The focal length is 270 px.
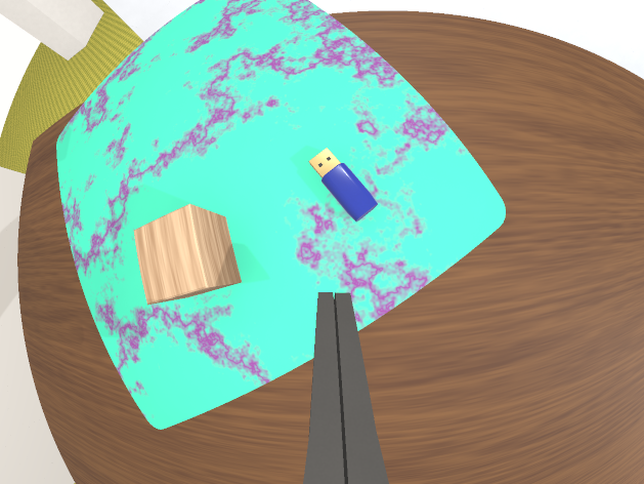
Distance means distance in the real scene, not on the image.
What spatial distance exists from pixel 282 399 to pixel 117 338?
0.130 metres

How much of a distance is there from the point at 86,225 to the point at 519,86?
342 mm

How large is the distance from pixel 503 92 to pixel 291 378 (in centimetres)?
22.0

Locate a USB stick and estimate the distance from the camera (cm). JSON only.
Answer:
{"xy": [343, 185], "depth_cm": 12.8}

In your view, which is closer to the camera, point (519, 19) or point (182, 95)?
point (182, 95)

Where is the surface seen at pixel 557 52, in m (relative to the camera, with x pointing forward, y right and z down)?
(0.126, 0.201, -0.161)

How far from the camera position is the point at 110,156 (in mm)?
163

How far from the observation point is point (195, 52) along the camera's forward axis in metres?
0.160

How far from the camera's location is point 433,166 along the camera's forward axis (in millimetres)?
132

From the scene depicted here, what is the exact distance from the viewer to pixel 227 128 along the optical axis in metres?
0.149

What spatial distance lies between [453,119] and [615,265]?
163 millimetres

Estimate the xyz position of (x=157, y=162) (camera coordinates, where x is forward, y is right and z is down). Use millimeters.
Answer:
(154, -112, -54)

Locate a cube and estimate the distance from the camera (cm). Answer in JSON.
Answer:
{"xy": [185, 254], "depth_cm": 10.6}

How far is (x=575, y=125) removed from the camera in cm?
12.2

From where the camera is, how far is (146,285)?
4.23 inches

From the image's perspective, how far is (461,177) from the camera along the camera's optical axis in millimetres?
130

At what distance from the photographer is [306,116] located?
143 millimetres
